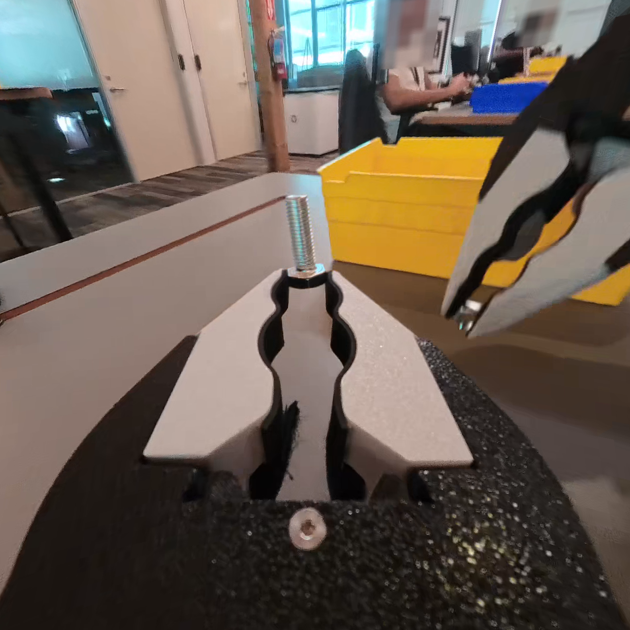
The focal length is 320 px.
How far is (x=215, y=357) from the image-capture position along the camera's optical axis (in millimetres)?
87

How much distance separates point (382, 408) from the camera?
0.246ft

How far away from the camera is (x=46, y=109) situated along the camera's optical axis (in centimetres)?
282.5

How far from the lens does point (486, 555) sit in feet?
0.161

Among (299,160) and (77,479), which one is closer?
(77,479)

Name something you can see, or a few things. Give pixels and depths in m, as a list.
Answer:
- grey table [95,338]: 0.279 m
- yellow bin [410,205]: 0.298 m
- nut [467,314]: 0.184 m
- silver bolt [300,234]: 0.129 m
- seated person [414,90]: 1.711 m

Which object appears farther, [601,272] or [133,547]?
[601,272]

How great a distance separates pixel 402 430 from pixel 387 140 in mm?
2193

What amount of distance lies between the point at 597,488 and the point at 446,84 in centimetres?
219.7

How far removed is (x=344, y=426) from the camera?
0.234 feet

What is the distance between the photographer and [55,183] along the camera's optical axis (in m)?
3.053

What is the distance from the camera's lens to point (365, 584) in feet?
0.149

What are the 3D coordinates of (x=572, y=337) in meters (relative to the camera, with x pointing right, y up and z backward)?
(0.200, -0.017, -0.259)

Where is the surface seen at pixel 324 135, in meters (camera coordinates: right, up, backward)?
(0.115, 2.415, -4.218)

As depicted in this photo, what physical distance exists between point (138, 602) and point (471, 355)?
9.75 inches

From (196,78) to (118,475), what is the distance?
4.933 metres

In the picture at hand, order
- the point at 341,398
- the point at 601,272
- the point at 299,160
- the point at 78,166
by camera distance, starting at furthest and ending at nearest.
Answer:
the point at 299,160 > the point at 78,166 > the point at 601,272 > the point at 341,398

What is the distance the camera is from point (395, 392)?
0.079m
